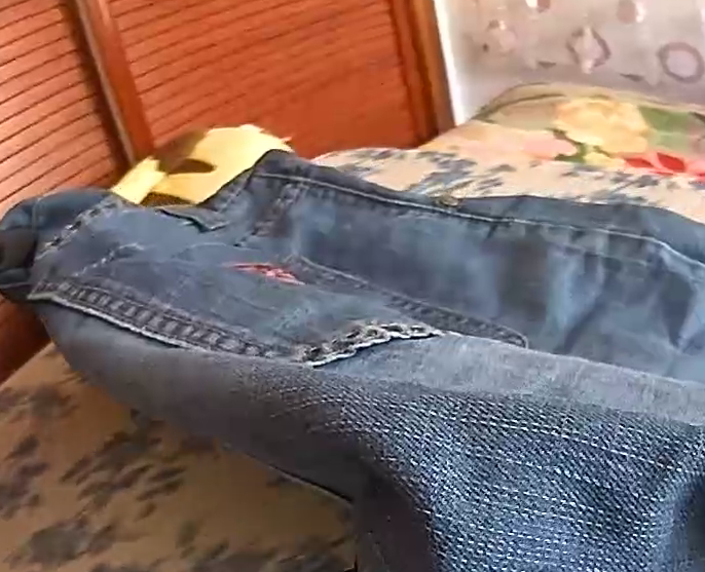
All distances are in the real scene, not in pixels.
Measured point to point, the point at (351, 9) and the point at (688, 148) are seven hundred five millimetres apart.
The distance from the camera to the point at (78, 385) is three hundred fifty-eight millimetres.
The depth of the point at (480, 406) is eighty-four millimetres.
From the lens, the point at (688, 148) is about one thousand seventy-two millimetres away.
The depth of the point at (452, 24) is two thousand two hundred thirty-four millimetres.
The distance from the camera to the point at (369, 32) is one thousand two hundred thirty-three millimetres.
Looking at the point at (480, 55) and the point at (351, 9), the camera sits closer to the point at (351, 9).
